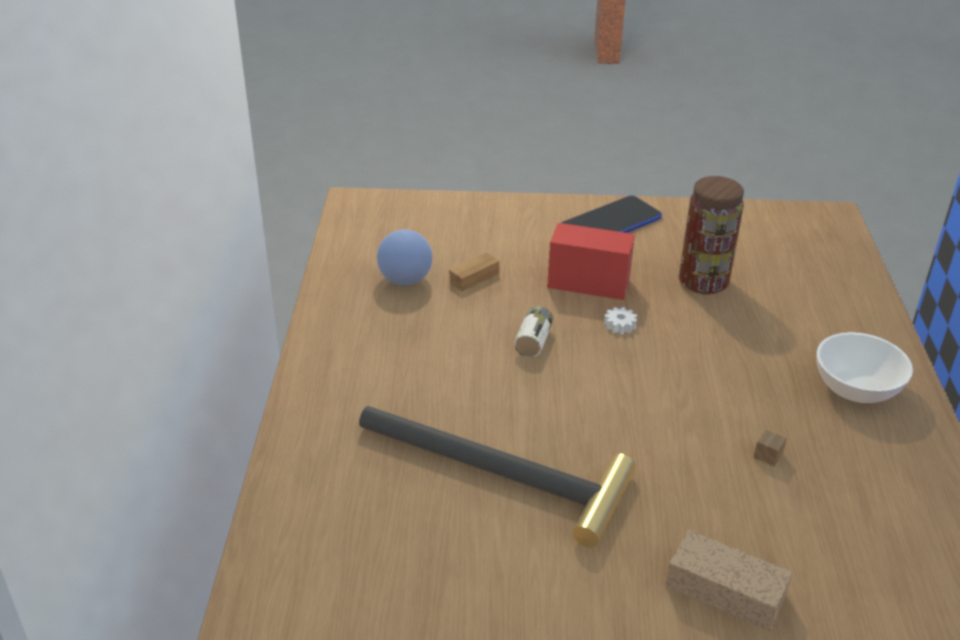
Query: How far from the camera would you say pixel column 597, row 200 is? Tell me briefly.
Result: Roughly 5.1 ft.
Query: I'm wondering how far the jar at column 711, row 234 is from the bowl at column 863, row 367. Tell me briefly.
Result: Roughly 0.8 ft in a straight line.
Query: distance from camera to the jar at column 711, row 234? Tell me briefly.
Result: Maybe 4.3 ft.
